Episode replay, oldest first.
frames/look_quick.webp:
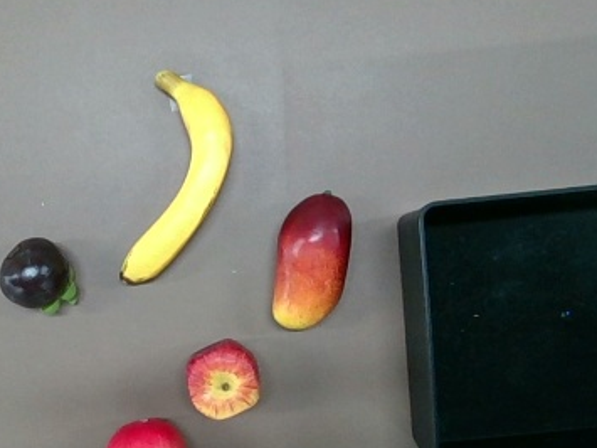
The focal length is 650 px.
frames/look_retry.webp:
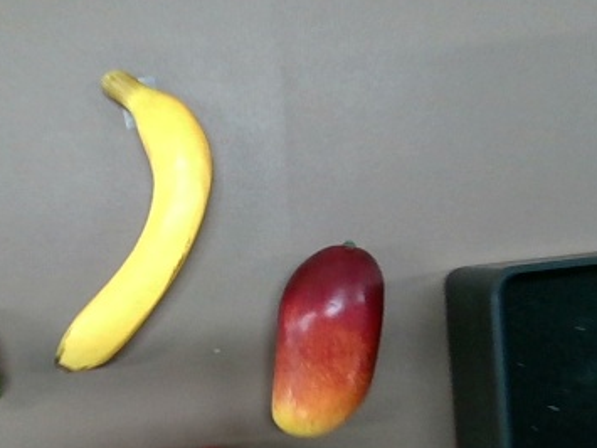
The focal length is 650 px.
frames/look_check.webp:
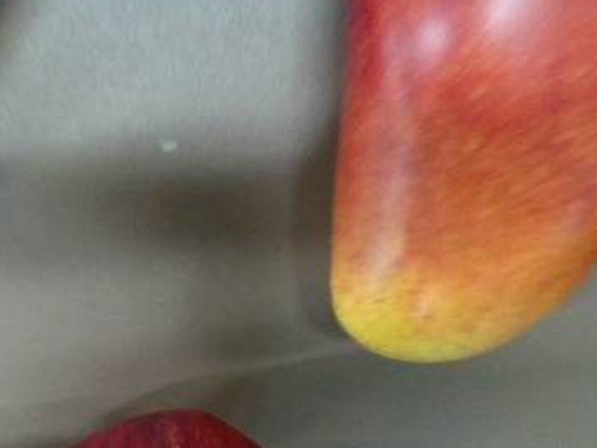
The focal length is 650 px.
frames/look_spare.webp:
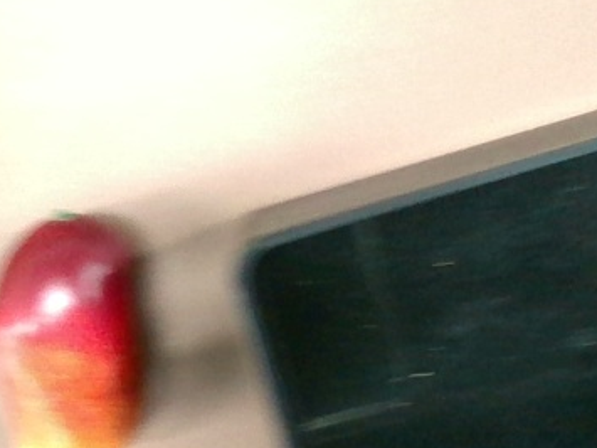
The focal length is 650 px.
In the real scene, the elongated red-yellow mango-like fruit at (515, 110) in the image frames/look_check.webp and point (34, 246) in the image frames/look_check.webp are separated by 11.4 centimetres, point to point.
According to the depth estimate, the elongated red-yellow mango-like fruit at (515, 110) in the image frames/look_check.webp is 11.8 centimetres from the camera.
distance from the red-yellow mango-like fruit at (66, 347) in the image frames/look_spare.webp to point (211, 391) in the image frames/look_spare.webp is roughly 9.3 centimetres
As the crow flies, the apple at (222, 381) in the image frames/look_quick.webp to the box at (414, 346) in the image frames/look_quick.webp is 17.2 centimetres.
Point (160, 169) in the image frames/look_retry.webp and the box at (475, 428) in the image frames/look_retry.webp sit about 24.7 centimetres from each other.
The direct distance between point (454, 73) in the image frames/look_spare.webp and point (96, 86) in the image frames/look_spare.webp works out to 15.9 centimetres.
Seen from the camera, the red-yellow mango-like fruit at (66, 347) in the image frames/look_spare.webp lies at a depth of 24.5 centimetres.
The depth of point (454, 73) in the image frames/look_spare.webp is 30.9 centimetres.
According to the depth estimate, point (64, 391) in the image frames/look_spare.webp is 24.9 centimetres from the camera.
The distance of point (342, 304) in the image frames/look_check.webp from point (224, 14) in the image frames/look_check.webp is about 7.3 centimetres.
